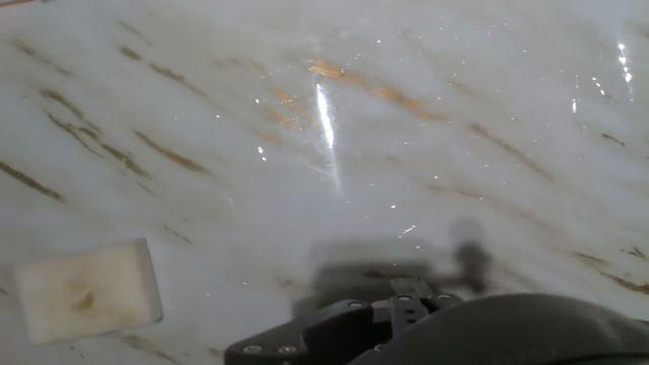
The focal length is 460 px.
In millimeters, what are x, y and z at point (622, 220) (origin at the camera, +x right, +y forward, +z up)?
(253, 400, -31)

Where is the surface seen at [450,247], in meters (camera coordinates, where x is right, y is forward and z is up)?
(0.104, 0.398, -0.055)

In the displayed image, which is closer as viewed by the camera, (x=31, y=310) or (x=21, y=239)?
(x=31, y=310)

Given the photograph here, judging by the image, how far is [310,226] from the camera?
396 mm

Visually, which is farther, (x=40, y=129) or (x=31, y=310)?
(x=40, y=129)

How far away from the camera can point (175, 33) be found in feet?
1.294

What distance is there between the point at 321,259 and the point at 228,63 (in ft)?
0.613

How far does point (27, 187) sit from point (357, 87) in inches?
11.59

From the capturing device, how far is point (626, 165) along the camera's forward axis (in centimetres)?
40.0

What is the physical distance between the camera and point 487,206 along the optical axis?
398 millimetres

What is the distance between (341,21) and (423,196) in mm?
166

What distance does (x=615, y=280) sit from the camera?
1.313ft

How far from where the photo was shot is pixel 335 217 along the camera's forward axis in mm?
396

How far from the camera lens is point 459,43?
39.8 centimetres

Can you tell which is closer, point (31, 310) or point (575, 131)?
point (31, 310)

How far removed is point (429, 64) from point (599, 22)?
0.152 metres

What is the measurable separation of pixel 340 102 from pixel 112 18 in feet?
0.681

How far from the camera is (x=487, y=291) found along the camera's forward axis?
39.8 cm

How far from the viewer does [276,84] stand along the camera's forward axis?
39.5 cm

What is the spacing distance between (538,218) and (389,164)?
137mm

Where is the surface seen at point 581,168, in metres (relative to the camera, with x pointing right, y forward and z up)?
(0.217, 0.399, 0.014)
